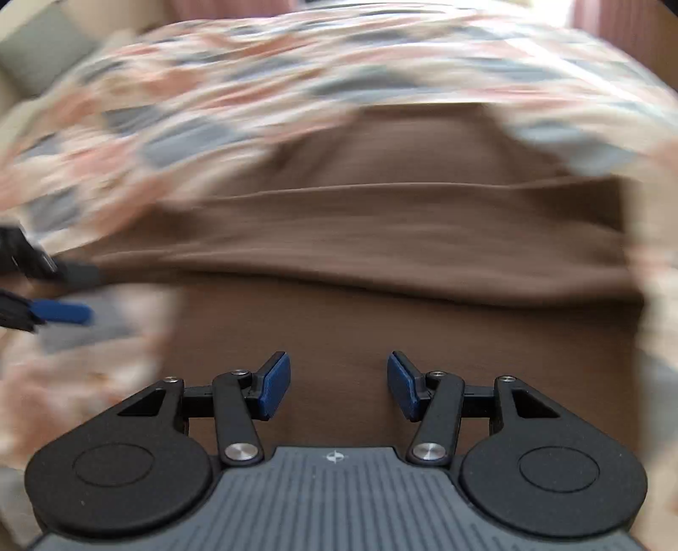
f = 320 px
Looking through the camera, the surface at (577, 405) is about 140mm away.
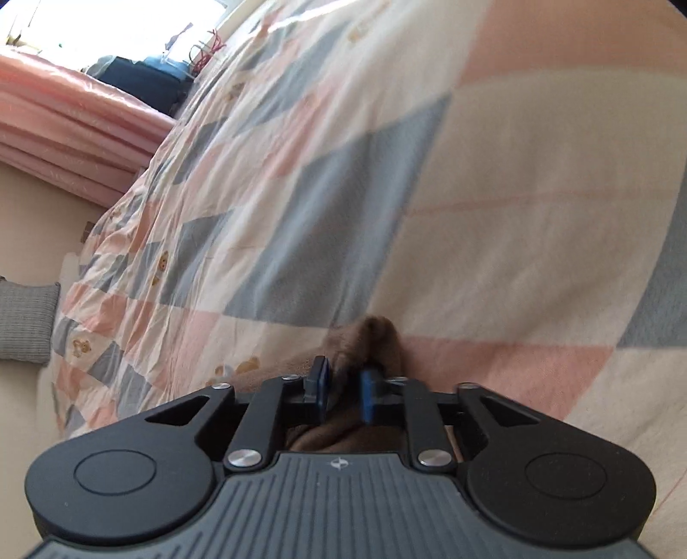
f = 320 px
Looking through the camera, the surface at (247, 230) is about 277mm away.
